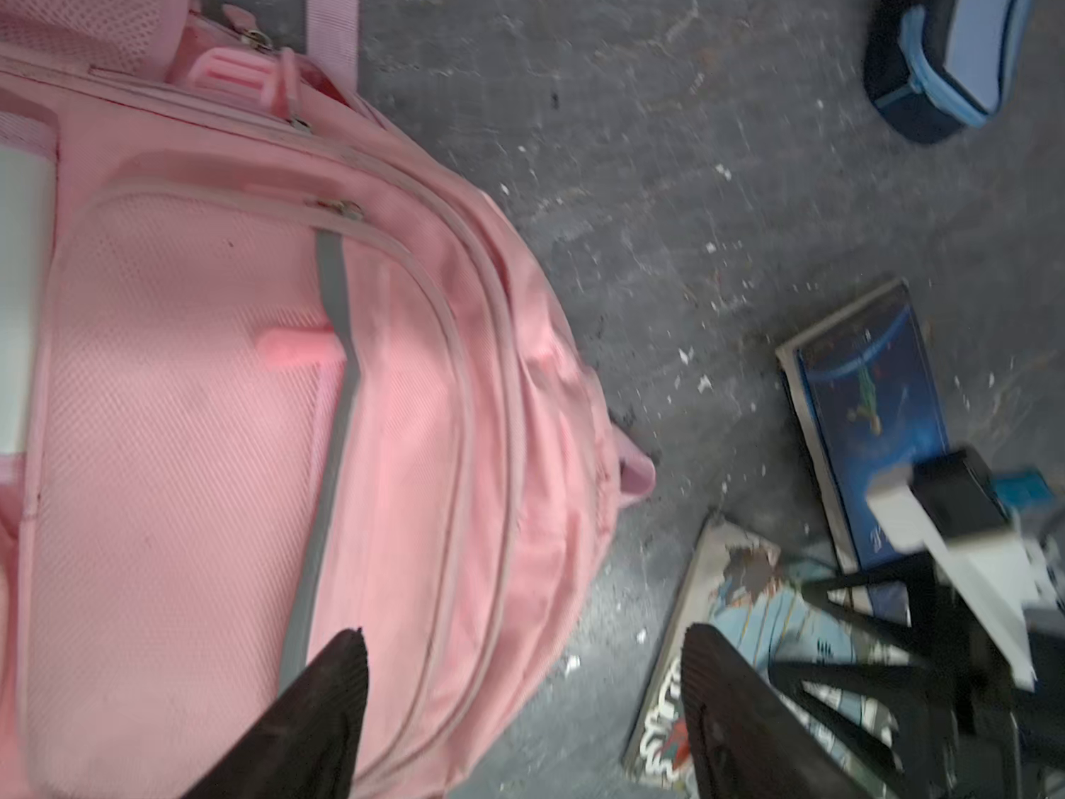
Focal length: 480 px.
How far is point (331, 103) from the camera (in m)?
0.222
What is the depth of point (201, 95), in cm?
19.6
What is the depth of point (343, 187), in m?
0.202
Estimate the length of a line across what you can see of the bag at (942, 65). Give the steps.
True size ≈ 12.1 cm
Edge pixels: (864, 65), (1015, 65)
Apparent size = 1015 - 864 = 151 px
